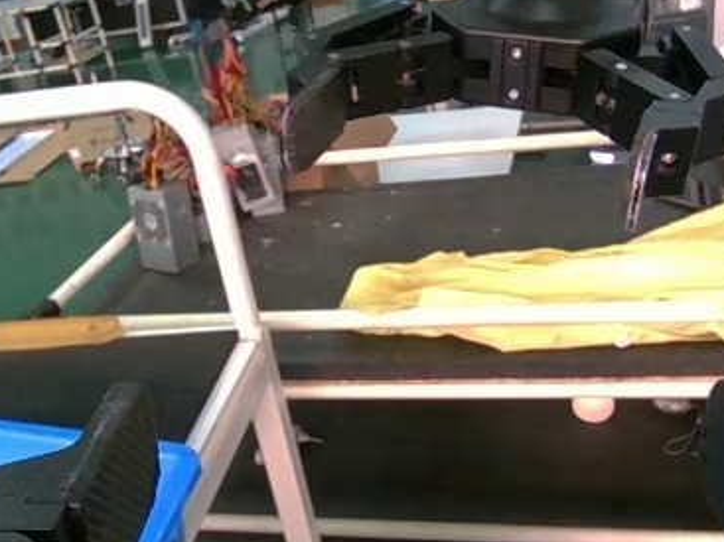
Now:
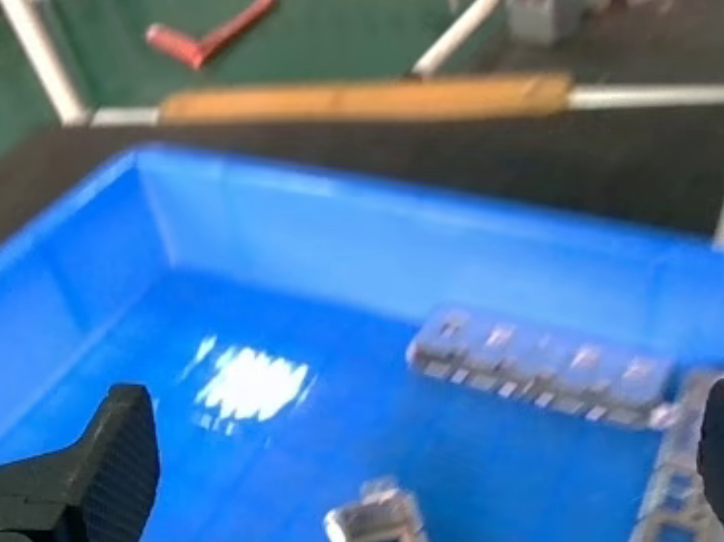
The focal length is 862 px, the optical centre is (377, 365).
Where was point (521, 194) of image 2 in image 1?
[66, 408]
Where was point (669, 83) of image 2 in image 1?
[259, 304]
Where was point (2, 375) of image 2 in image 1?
out of view
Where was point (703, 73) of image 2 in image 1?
[285, 296]
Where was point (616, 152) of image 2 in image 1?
[140, 373]
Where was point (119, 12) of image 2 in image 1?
out of view
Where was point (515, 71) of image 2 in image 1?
[140, 297]
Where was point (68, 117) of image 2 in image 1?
out of view
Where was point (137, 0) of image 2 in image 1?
out of view
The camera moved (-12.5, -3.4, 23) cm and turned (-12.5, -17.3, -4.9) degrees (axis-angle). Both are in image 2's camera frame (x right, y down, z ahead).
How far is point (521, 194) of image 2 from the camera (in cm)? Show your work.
Match in image 1: (66, 408)
Lens distortion: small
Without the rotation = (66, 408) rotated by (12.5, 17.3, 4.9) degrees = (342, 206)
Shift in x = 342 - 521 = -179 px
Pixels from centre = 342 - 377 = -35 px
Depth = (focal length * move right - pixels from centre * move ahead) / shift = (862 * (-12.5) - (-35) * 23) / (-179) = (-10775 - (-805)) / (-179) = -9970 / (-179) = 55.7 cm
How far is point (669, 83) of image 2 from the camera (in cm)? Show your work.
Match in image 1: (259, 304)
Lens distortion: small
Without the rotation = (259, 304) rotated by (12.5, 17.3, 4.9) degrees = (537, 108)
Shift in x = 537 - 669 = -132 px
Pixels from centre = 537 - 377 = 160 px
Depth = (focal length * move right - pixels from centre * move ahead) / shift = (862 * (-12.5) - 160 * 23) / (-132) = (-10775 - 3680) / (-132) = -14455 / (-132) = 109.5 cm
